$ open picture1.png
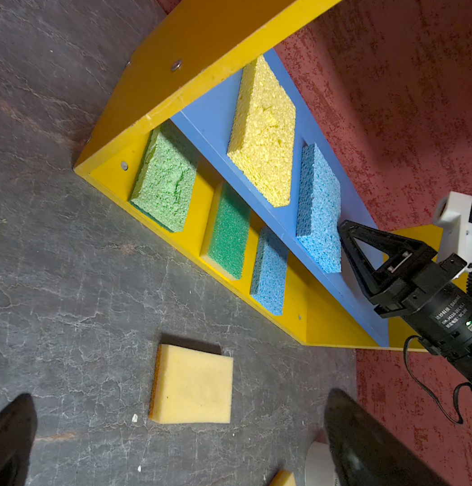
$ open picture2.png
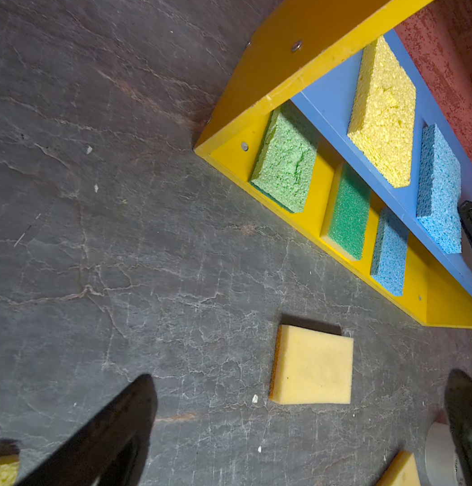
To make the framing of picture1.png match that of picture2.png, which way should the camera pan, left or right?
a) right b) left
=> b
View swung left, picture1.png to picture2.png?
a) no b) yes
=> b
